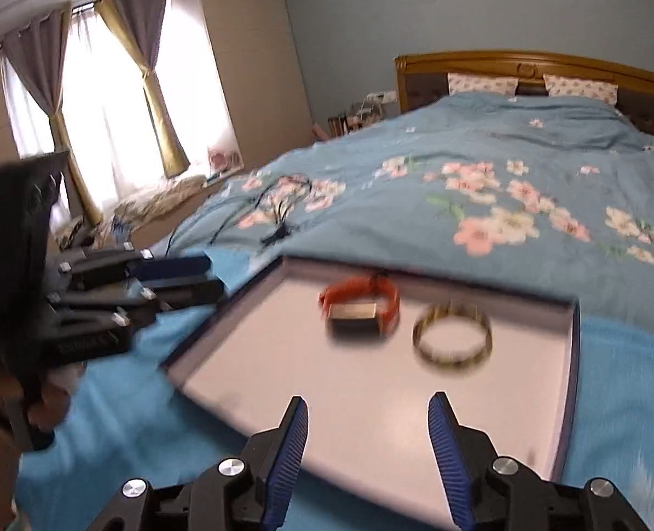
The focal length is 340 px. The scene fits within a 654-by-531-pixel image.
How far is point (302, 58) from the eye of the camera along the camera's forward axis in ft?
8.450

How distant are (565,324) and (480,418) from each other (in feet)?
0.356

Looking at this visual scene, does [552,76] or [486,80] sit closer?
[552,76]

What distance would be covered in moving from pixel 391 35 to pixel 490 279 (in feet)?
7.760

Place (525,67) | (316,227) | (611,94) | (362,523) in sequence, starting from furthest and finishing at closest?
(525,67) → (611,94) → (316,227) → (362,523)

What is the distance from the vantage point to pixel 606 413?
0.147 m

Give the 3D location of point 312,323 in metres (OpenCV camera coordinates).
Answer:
(-0.013, 0.052, 0.303)

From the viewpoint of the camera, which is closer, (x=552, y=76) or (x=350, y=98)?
(x=552, y=76)

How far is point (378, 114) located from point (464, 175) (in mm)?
1998

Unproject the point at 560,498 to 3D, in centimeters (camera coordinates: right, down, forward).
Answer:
(5.7, 5.5, 5.2)

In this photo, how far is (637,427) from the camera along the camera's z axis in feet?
0.416

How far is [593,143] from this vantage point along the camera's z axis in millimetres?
1032

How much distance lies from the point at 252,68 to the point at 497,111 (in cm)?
184.5

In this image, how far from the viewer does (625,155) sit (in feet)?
2.852

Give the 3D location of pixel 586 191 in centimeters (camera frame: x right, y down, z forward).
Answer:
(62.3, -21.5, 63.7)

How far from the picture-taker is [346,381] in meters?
0.237

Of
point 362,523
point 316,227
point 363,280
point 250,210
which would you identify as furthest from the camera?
point 250,210

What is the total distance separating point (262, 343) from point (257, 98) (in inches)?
102.61

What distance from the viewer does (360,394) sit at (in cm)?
22.3

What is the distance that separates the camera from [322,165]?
1172 mm

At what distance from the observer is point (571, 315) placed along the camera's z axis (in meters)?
0.206

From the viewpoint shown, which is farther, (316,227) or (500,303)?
(316,227)

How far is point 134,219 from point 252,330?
2.063 meters
